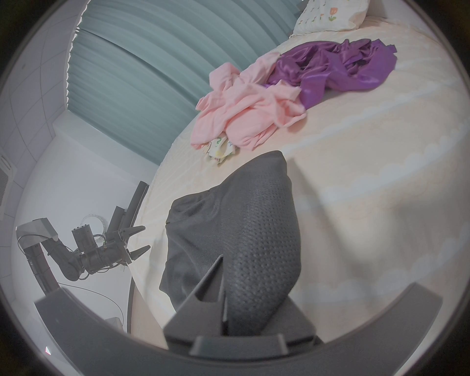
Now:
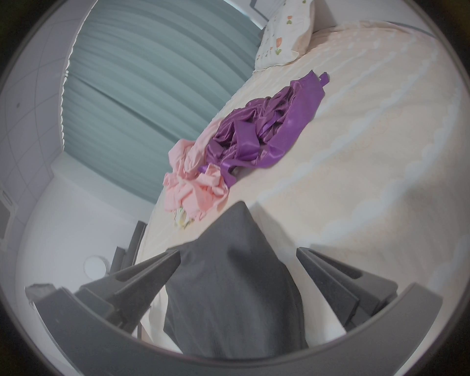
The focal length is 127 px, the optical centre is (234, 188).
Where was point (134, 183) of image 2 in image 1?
[140, 142]
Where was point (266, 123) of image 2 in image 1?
[351, 57]
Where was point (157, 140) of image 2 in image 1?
[170, 96]
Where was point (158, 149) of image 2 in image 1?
[170, 105]
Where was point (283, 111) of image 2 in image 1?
[366, 54]
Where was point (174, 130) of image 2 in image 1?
[190, 86]
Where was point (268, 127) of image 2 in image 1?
[353, 61]
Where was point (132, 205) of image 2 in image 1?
[135, 165]
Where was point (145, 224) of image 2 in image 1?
[147, 184]
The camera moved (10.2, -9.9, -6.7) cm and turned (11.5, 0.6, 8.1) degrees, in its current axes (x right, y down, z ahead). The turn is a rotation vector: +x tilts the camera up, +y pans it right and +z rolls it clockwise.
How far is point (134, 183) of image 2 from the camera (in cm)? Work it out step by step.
Match in image 1: (140, 142)
Lens distortion: too large to triangulate
Estimated depth ≈ 206.8 cm
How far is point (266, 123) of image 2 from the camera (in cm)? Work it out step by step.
Match in image 1: (351, 57)
Lens distortion: too large to triangulate
Estimated depth ≈ 20.0 cm
